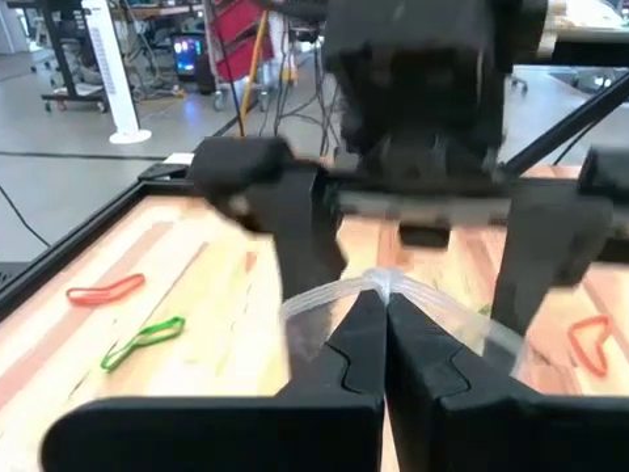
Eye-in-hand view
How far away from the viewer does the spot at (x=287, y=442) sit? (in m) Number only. 0.035
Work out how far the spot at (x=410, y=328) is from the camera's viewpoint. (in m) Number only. 0.080
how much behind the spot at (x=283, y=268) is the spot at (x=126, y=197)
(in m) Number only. 0.486
